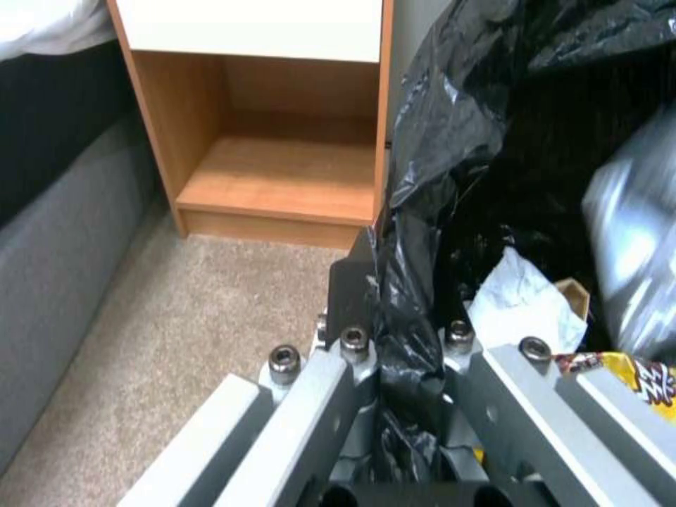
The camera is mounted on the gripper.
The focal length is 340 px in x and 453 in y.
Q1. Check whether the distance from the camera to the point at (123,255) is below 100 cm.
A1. yes

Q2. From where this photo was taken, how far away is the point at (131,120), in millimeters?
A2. 589 mm

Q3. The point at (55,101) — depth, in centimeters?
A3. 42.7 cm

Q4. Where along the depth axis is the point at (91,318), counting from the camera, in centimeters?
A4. 53.2 cm

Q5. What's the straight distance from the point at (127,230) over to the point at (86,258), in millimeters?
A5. 111 mm

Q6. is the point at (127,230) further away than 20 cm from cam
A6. yes

